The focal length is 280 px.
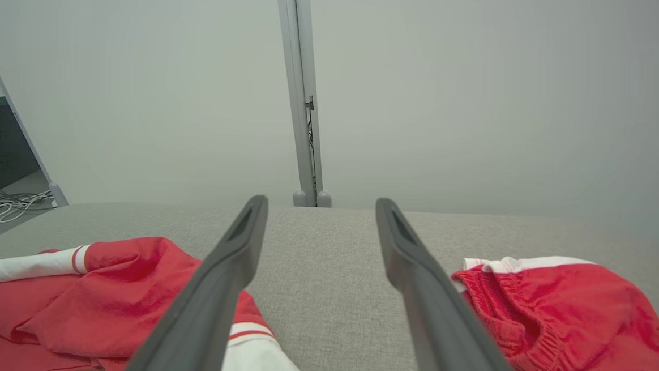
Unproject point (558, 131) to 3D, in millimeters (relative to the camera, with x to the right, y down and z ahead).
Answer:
(484, -114, 580)

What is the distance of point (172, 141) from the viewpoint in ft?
2.64

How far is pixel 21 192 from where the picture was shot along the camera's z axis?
4.933 ft

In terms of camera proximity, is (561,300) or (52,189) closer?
(561,300)

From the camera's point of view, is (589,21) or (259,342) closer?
(259,342)

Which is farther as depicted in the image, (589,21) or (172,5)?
(172,5)

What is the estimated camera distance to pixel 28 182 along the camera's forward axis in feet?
5.24

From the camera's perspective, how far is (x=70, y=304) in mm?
242

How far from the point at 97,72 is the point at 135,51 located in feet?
0.54

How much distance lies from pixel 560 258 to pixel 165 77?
2.885 ft

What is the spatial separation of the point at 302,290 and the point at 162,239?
0.547 ft

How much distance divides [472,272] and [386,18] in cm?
51.2

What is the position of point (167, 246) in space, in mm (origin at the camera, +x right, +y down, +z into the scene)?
(-177, 66, 298)

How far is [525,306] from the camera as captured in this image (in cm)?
22.4

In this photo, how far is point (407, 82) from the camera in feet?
1.98

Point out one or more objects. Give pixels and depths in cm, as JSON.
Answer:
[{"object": "garment", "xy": [106, 295], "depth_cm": 24.4}]

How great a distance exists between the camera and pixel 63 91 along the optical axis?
0.81 m

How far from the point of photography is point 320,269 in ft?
1.05
